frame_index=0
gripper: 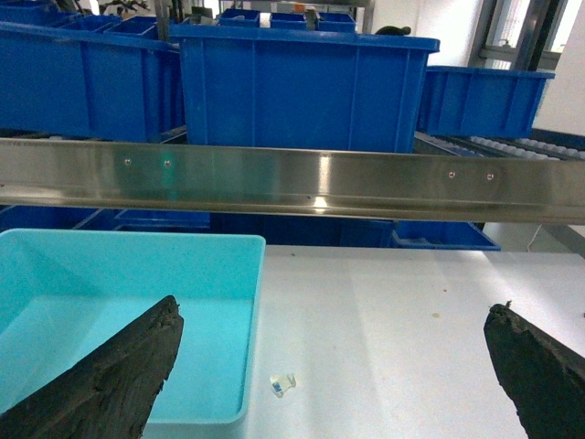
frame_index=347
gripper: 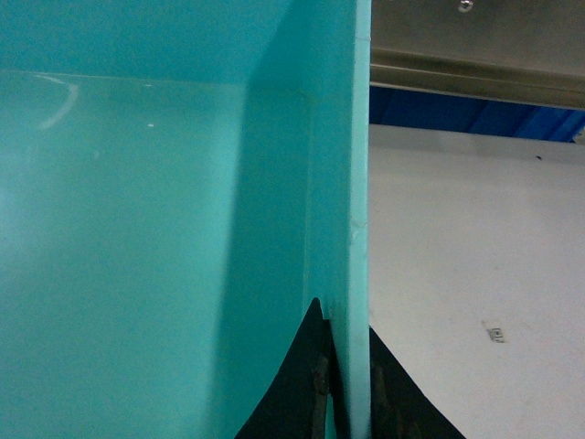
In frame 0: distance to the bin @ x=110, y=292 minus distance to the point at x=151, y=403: 398 mm
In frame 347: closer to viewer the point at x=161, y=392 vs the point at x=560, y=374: the point at x=161, y=392
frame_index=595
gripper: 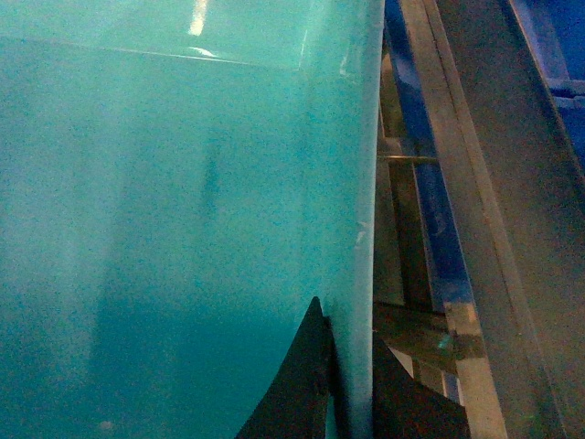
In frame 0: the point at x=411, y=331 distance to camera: 464 mm
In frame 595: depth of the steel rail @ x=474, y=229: 222 mm
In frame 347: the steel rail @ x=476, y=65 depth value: 337 mm
